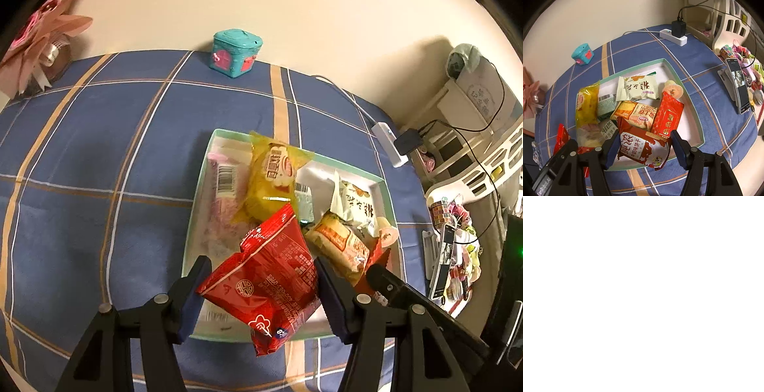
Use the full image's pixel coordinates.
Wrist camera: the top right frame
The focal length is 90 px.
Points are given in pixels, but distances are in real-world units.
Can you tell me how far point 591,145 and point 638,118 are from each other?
132mm

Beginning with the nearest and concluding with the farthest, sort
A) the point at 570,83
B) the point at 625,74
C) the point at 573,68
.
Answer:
the point at 625,74 → the point at 570,83 → the point at 573,68

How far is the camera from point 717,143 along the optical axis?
159 millimetres

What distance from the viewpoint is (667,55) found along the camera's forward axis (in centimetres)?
27.1

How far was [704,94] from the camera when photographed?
0.206 metres

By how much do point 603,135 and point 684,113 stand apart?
0.190 m

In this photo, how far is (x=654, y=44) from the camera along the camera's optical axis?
30.4 centimetres

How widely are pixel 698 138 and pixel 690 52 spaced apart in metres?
0.285

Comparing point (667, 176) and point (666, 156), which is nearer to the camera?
point (666, 156)

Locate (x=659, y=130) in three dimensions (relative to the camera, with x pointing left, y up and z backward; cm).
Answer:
(-2.6, -4.6, -16.8)

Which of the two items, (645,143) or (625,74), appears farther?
(625,74)

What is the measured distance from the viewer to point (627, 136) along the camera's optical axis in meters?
0.103

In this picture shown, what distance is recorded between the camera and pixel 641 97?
0.190m

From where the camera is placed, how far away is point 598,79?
283 millimetres

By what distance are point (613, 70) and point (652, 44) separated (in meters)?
0.182

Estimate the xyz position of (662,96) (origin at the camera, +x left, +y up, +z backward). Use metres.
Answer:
(-0.037, 0.019, -0.188)

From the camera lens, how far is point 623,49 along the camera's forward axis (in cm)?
32.0
